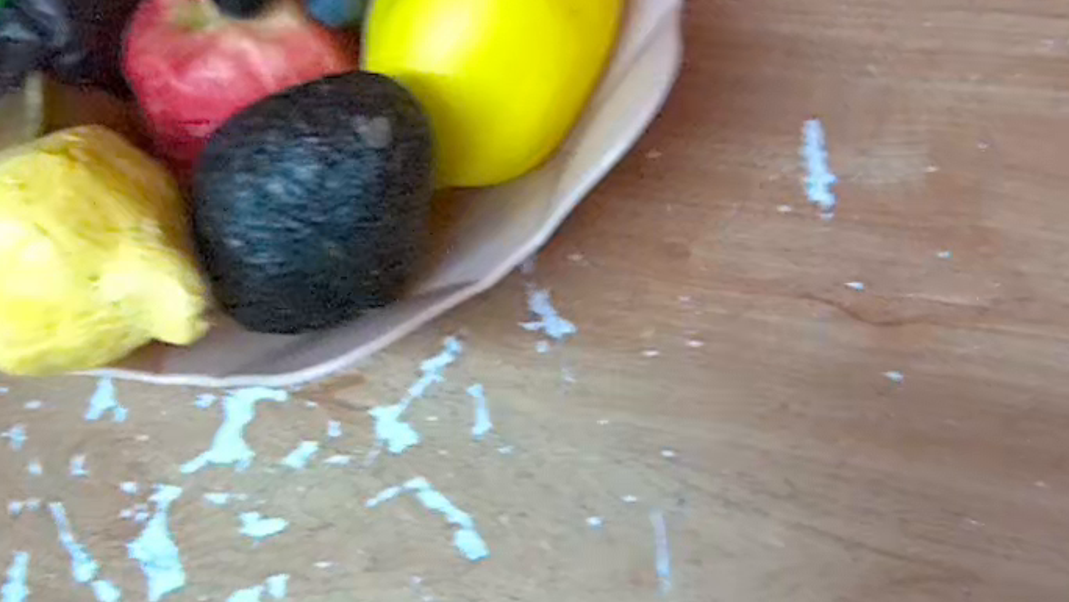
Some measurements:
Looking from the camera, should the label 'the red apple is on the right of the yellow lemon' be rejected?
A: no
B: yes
B: yes
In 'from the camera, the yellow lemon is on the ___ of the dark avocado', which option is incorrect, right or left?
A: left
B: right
A: left
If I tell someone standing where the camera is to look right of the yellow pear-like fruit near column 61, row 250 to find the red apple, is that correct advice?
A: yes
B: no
A: yes
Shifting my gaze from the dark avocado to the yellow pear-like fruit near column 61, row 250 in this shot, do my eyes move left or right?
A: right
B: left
B: left
